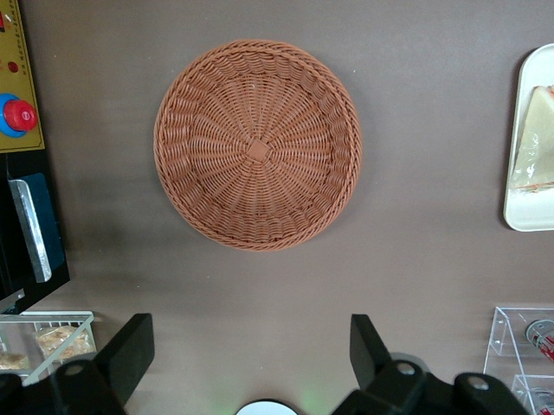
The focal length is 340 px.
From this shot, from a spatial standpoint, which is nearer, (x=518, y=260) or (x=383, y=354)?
(x=383, y=354)

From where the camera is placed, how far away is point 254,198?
20.96 inches

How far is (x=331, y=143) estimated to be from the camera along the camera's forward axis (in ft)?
1.614

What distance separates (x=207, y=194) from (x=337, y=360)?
392 millimetres

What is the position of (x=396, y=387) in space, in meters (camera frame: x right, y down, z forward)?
(0.034, 0.051, 0.096)

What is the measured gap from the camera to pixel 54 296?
0.635m

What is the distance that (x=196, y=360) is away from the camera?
0.655 metres

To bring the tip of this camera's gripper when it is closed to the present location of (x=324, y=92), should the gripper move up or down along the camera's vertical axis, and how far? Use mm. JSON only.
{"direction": "up", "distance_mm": 214}

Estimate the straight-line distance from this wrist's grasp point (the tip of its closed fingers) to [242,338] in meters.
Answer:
0.507

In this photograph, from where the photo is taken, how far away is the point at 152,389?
686 millimetres

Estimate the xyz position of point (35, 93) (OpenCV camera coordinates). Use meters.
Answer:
(-0.382, -0.186, 0.524)

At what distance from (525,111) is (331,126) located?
0.275 metres

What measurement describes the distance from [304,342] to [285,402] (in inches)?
5.82

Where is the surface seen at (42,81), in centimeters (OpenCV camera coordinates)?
(-36.7, -20.2, 51.8)

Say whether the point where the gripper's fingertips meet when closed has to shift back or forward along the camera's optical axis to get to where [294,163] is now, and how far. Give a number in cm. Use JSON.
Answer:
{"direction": "forward", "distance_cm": 34.7}

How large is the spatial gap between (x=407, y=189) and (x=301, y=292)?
0.817 feet

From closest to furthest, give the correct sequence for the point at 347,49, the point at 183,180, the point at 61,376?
1. the point at 61,376
2. the point at 347,49
3. the point at 183,180

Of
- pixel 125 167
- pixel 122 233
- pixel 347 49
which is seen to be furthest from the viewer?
pixel 122 233

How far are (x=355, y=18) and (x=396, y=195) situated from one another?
0.263 meters

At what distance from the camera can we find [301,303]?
59.9cm

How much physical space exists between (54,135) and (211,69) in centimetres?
29.4

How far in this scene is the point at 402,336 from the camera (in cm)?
60.5

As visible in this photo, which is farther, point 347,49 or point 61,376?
point 347,49

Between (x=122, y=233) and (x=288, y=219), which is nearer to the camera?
(x=288, y=219)

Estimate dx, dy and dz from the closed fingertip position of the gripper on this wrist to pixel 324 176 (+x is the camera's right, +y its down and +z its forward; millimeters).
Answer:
(80, -106, 345)

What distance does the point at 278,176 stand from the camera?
519mm

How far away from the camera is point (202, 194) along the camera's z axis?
1.744 feet
